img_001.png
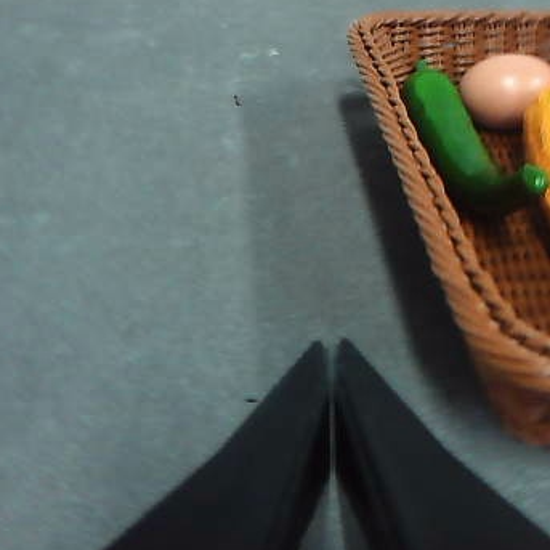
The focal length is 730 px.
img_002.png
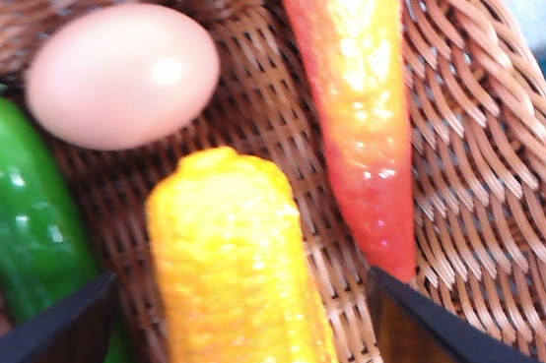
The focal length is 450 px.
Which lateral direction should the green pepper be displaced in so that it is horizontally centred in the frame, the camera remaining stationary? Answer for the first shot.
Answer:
left
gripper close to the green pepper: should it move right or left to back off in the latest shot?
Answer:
right
